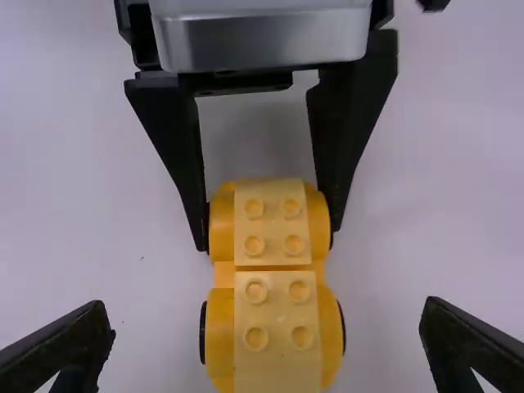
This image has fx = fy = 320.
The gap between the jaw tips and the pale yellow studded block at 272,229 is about 5 centimetres.
